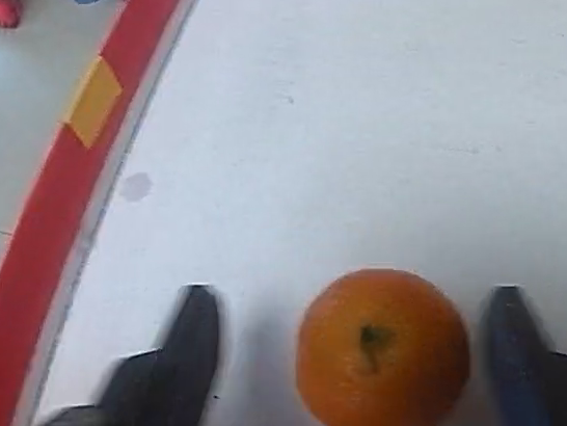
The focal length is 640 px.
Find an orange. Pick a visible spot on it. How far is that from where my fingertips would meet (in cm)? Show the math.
Where the fingertips would meet: pixel (352, 301), depth ≈ 13.1 cm
Orange: pixel (380, 342), depth ≈ 10.7 cm
Ahead = object depth - fingertip depth = 10.7 - 13.1 = -2.4 cm
Right of the fingertips ≈ 0.5 cm
Down from the fingertips ≈ 0.1 cm
Distance = sqrt(ahead^2 + right^2 + down^2) = sqrt((-2.4)^2 + 0.5^2 + 0.1^2) = 2.5 cm
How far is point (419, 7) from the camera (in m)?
0.20
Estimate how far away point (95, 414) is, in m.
0.08
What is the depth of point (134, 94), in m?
0.19
